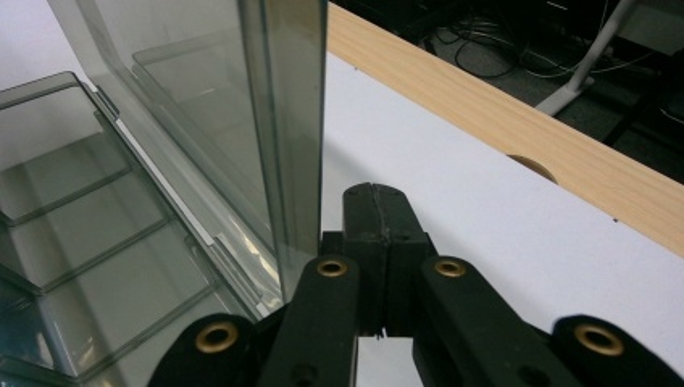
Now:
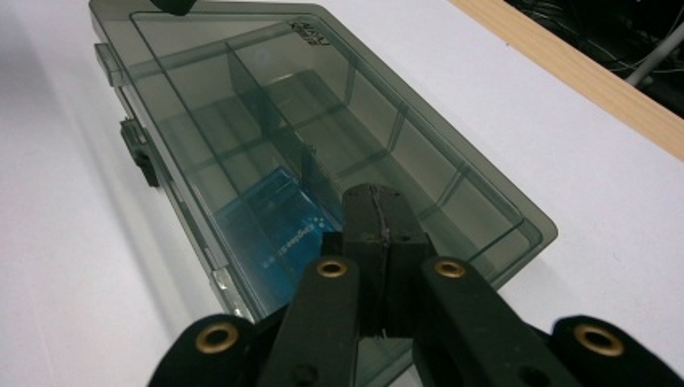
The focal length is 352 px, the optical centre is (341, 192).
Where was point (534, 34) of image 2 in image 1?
[404, 54]
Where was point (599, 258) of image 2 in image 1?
hidden
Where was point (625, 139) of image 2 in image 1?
[480, 158]
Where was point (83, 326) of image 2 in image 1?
out of view
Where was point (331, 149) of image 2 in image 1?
[98, 227]
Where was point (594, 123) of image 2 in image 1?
[446, 144]
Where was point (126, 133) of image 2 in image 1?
out of view
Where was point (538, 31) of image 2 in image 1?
[408, 50]
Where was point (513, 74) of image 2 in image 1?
[357, 101]
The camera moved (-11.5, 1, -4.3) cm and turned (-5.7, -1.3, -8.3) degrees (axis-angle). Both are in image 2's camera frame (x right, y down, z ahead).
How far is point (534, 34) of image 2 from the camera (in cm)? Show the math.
In image 1: (404, 54)
Lens distortion: small
Without the rotation = (404, 54) rotated by (5.7, 1.3, 8.3) degrees = (438, 23)
Shift in x = 438 - 534 = -96 px
Pixels from centre = 438 - 341 = 97 px
Depth = (focal length × move right - pixels from centre × move ahead) / shift = (352 × (-11.5) - 97 × (-4.3)) / (-96) = (-4048 - (-417.1)) / (-96) = -3630.9 / (-96) = 37.8 cm
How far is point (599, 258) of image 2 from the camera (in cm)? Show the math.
In image 1: hidden, so can't triangulate
Estimated depth ≈ 20.2 cm
